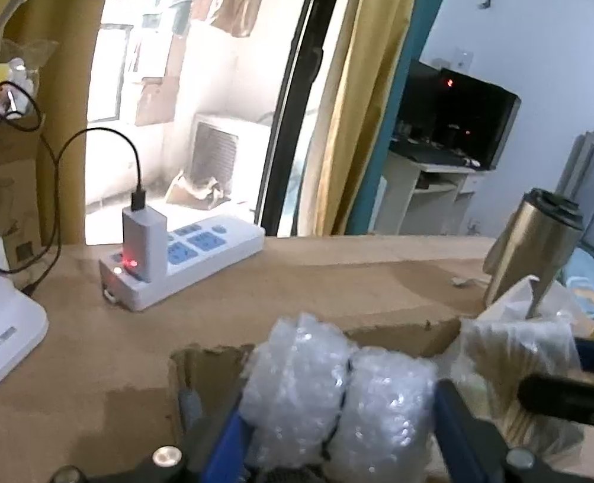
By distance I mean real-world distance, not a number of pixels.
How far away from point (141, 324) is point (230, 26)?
1496 mm

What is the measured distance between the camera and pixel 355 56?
85.5cm

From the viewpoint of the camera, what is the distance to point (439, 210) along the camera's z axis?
1.631 m

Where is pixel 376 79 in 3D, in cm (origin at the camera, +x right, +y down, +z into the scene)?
(21.8, -48.3, 97.6)

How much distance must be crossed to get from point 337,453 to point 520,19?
2.378 metres

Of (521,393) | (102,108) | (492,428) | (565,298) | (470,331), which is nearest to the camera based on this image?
(492,428)

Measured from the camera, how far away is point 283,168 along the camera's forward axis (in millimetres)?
1310

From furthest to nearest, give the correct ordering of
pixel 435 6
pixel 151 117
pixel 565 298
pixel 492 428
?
pixel 151 117
pixel 435 6
pixel 565 298
pixel 492 428

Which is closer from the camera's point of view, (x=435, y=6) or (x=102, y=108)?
(x=435, y=6)

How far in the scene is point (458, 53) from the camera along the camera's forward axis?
1.704 meters

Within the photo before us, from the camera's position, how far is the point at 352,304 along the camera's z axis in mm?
380

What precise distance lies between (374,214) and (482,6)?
5.152ft

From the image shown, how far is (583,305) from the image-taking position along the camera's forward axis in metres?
0.995

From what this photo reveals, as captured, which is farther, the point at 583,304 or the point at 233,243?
the point at 583,304

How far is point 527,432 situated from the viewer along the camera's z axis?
127 millimetres

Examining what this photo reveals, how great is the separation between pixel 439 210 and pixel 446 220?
7.5 centimetres

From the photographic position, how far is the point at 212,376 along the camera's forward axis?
0.201m

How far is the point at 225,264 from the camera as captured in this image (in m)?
0.393

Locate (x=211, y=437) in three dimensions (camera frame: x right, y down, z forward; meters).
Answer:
(-0.023, 0.048, 0.081)

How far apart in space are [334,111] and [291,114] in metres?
0.307

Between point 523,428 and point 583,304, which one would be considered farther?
point 583,304

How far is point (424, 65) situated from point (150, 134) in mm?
1707

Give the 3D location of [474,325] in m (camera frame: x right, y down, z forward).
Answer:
(0.080, 0.037, 0.147)
